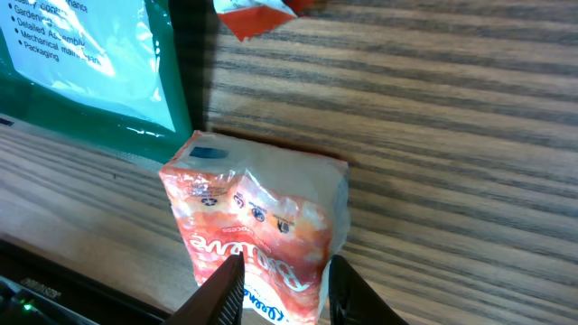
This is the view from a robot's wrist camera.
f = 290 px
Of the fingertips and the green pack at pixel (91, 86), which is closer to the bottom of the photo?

the fingertips

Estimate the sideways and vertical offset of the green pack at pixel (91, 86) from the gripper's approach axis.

left by 6.4 centimetres, up by 5.4 centimetres

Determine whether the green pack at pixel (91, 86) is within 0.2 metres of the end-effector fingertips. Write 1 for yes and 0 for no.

1

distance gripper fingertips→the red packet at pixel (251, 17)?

7.4 centimetres

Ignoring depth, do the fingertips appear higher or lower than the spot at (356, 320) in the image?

higher

